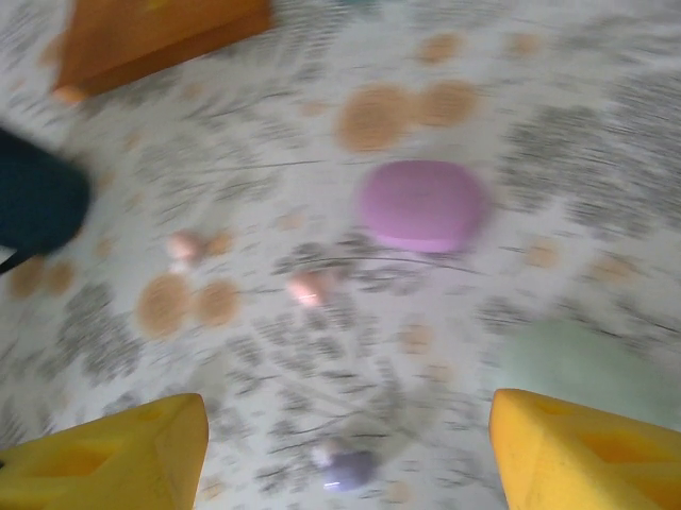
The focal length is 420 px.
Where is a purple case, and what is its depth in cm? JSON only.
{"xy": [420, 205], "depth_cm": 18.8}
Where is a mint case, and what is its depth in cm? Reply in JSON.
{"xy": [580, 372], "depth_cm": 14.7}
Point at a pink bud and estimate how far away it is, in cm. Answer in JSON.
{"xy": [309, 286], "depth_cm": 21.5}
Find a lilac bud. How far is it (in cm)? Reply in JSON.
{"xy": [349, 468], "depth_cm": 17.8}
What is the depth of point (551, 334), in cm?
15.6
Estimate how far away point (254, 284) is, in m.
0.240
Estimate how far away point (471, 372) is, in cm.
18.4
